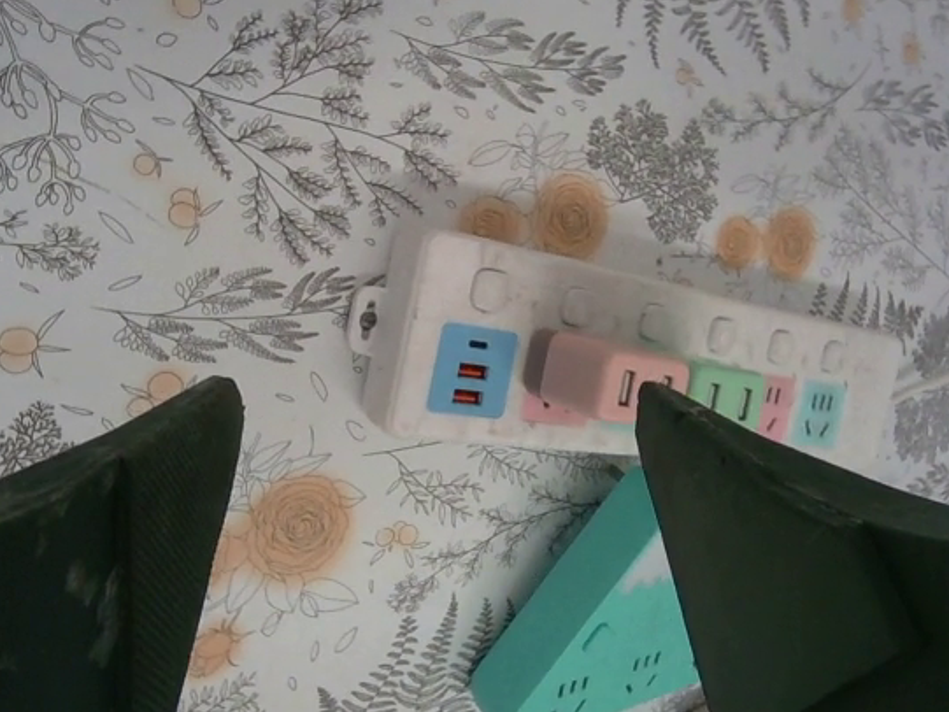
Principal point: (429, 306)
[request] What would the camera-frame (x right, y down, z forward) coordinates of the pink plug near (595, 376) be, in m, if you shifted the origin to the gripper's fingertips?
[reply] 0.054, 0.005, 0.081
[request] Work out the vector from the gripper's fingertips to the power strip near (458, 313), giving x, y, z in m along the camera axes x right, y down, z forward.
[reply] 0.009, -0.016, 0.103
